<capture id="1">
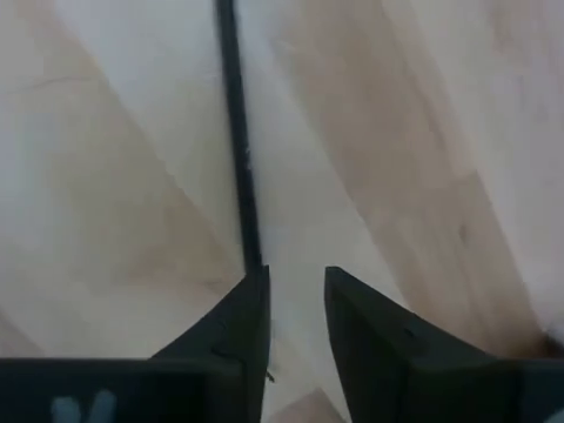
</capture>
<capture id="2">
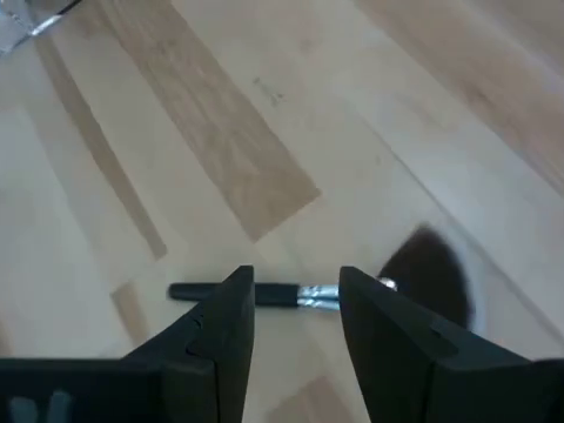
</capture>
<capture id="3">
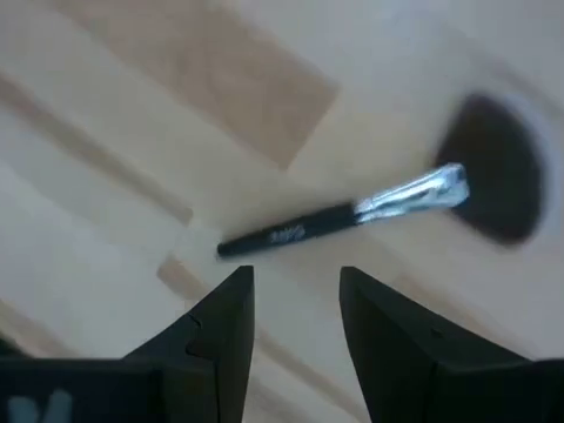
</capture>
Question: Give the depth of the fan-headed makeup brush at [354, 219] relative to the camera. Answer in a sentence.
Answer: The fan-headed makeup brush at [354, 219] lies at roughly 17.1 cm from the camera.

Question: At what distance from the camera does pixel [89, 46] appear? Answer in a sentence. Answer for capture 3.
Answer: Pixel [89, 46] appears at a camera distance of 17.8 cm.

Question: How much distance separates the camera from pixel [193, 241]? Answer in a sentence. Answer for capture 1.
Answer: Seen from the camera, pixel [193, 241] lies at a depth of 12.0 cm.

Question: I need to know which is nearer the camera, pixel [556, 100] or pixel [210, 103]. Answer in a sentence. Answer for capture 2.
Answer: Between pixel [210, 103] and pixel [556, 100], the nearer to the camera turns out to be pixel [556, 100].

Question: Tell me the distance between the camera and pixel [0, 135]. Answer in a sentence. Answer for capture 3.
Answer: From the lens, pixel [0, 135] is about 19.3 cm away.

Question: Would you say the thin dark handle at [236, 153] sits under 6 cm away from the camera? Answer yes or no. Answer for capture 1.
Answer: No

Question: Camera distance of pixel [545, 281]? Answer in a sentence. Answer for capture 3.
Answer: The range from the camera to pixel [545, 281] is 17.6 cm.

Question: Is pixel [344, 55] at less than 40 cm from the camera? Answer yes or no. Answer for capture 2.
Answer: Yes

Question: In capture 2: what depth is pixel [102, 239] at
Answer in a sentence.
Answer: Measured from the camera, pixel [102, 239] is 22.6 cm away.

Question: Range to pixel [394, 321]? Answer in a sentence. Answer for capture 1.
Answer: Judging by eye, pixel [394, 321] is 7.3 cm from the camera.

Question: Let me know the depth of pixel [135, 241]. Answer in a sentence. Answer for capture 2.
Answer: Along the camera's viewing axis, pixel [135, 241] is 22.1 cm out.

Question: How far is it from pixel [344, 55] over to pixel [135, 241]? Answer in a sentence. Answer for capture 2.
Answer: Pixel [135, 241] lies at a distance from pixel [344, 55] of about 16.4 cm.

